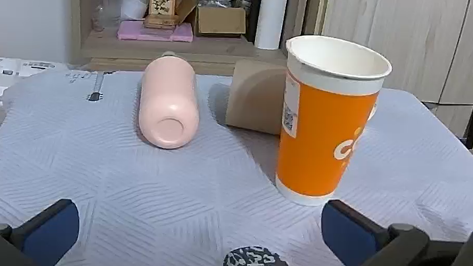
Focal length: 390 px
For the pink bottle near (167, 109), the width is six centimetres.
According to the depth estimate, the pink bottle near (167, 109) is thirty-seven centimetres from the camera.
